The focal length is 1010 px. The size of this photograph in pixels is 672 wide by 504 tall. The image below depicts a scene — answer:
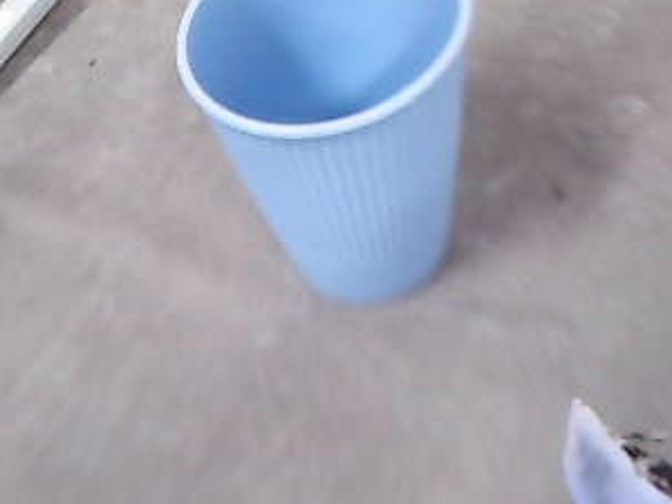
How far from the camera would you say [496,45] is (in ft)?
1.34

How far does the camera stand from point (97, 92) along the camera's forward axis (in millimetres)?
436

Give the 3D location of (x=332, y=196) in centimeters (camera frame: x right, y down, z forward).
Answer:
(-0.1, -1.5, 27.8)

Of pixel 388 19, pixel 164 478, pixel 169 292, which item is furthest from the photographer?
pixel 169 292

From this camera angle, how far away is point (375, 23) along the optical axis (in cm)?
30.9

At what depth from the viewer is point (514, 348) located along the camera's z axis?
33.4 centimetres

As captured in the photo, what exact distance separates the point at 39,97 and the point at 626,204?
251 mm

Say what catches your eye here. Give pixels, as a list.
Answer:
- cup [339, 101]

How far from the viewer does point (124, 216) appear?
393 mm

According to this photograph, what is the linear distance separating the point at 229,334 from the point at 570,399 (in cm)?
11.5

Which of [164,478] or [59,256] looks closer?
[164,478]

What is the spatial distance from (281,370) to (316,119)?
0.09 metres

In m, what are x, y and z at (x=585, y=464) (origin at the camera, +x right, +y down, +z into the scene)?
(0.032, 0.027, 0.134)

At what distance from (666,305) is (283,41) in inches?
5.80

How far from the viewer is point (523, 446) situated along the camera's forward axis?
315 mm

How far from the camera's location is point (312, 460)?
32.3 cm

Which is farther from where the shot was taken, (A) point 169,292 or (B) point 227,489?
(A) point 169,292

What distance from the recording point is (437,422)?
0.32 meters
